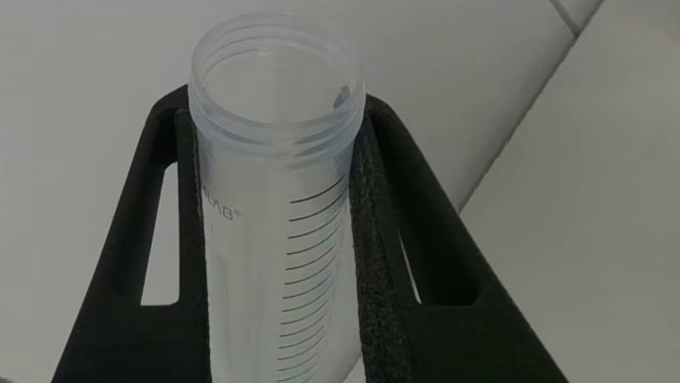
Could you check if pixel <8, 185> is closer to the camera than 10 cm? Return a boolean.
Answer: false
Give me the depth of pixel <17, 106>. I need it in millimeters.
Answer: 290 mm
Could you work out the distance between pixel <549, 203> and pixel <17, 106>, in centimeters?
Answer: 34.0 cm
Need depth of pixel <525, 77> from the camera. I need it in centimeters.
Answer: 50.4 cm
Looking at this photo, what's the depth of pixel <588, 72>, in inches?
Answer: 19.3 in
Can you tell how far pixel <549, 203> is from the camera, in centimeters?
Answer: 45.7 cm
